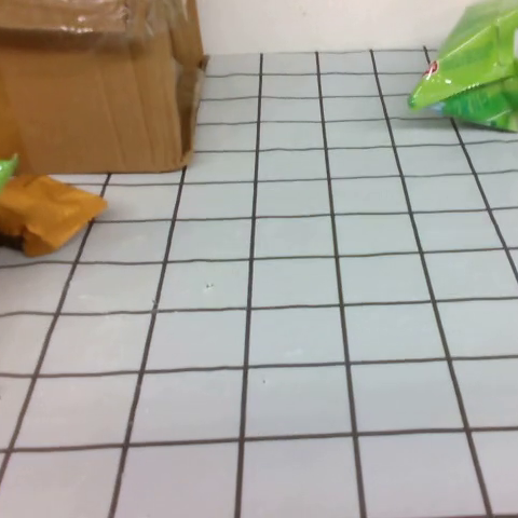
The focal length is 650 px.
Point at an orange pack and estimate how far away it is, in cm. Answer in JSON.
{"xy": [41, 212], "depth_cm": 37.3}
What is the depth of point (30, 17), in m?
0.342
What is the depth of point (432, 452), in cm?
29.0
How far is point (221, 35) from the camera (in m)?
0.560
